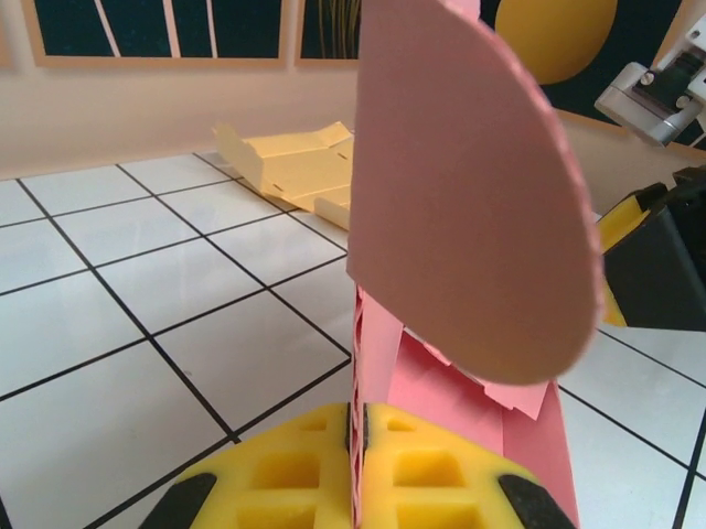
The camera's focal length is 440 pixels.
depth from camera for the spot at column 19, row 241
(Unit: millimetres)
363 millimetres
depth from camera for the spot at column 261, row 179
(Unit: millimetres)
467 millimetres
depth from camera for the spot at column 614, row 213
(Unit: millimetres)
263 millimetres
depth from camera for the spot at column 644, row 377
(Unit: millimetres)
337 millimetres
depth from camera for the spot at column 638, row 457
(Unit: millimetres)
272 millimetres
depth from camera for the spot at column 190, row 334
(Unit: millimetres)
305 millimetres
